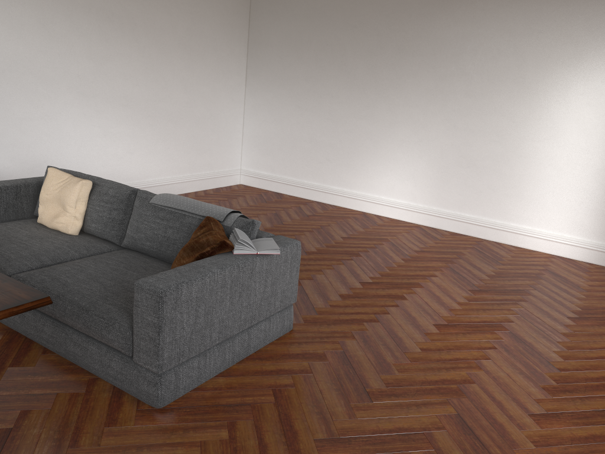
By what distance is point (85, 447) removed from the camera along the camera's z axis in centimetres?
233

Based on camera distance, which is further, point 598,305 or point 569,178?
point 569,178

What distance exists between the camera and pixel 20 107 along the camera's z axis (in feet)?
17.2

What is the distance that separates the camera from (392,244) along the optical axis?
5.89 metres

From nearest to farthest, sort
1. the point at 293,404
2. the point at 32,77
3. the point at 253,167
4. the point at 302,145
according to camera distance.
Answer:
the point at 293,404 → the point at 32,77 → the point at 302,145 → the point at 253,167

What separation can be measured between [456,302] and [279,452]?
246 centimetres

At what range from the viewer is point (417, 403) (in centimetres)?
291

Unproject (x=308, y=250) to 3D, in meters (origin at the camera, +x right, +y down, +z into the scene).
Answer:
(0.06, 0.13, 5.38)

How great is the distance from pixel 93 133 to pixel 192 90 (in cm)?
167

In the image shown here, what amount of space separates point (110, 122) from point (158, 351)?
437cm

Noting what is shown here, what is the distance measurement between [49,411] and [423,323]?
2.56m

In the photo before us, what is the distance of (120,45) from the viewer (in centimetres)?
604

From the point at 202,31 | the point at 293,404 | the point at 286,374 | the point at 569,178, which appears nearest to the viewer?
the point at 293,404

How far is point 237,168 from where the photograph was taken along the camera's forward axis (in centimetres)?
832

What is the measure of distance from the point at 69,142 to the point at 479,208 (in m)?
4.86

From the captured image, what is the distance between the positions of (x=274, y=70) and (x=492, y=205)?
367 cm

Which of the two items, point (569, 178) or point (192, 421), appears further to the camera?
point (569, 178)

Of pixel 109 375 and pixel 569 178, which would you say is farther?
pixel 569 178

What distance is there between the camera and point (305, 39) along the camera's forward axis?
24.1ft

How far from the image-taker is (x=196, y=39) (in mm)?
6985

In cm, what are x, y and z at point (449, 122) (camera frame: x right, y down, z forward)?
(182, -144, 647)

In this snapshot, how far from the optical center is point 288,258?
338 cm

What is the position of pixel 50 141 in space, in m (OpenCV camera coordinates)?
(-2.69, -1.03, 5.58)
